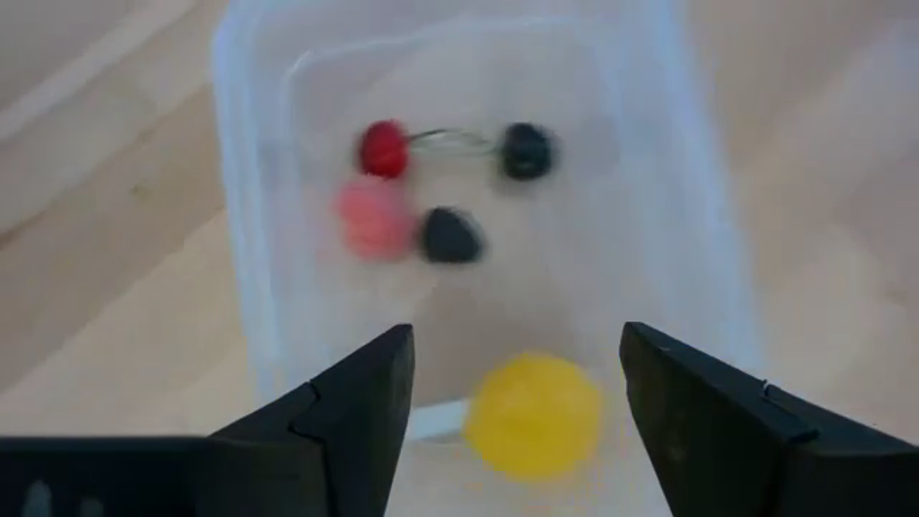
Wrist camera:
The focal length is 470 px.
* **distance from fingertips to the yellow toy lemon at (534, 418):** 8.2 cm.
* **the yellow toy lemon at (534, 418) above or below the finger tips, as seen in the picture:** Below.
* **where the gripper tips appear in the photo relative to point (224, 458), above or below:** Above.
